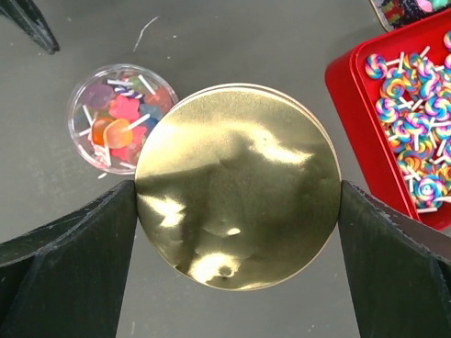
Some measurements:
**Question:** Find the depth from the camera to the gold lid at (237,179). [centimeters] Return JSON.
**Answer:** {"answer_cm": 14.0}

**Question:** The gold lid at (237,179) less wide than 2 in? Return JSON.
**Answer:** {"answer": false}

